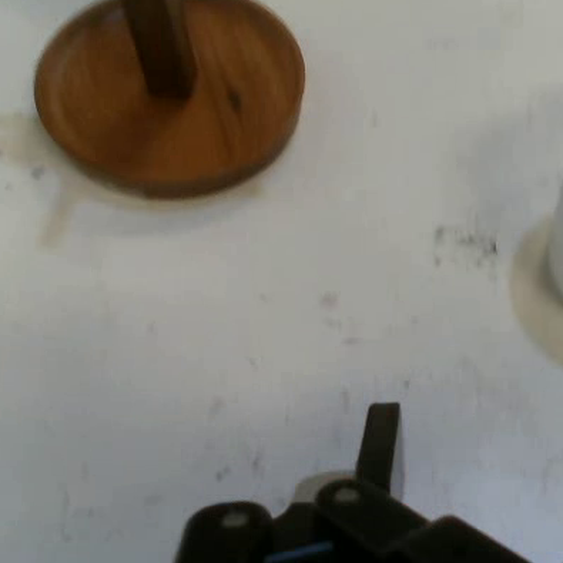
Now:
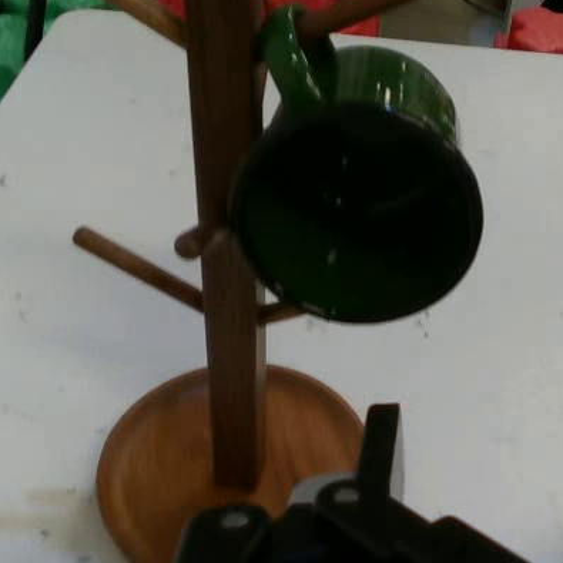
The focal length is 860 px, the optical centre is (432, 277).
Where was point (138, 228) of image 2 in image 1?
out of view
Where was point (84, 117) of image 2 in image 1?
out of view
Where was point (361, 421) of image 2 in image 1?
[290, 32]
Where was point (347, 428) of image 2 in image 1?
[276, 39]
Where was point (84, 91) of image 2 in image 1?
out of view
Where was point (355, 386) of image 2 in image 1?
[287, 7]
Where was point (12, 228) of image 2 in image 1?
out of view
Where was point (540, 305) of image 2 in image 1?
out of view
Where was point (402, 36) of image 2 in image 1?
out of view
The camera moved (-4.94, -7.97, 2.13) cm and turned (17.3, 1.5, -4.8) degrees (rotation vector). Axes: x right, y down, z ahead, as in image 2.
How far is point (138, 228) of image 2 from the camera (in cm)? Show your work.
Match in image 1: out of view, so can't triangulate
Depth ≈ 65.2 cm
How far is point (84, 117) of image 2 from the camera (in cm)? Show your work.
Match in image 1: out of view, so can't triangulate
Depth ≈ 75.2 cm
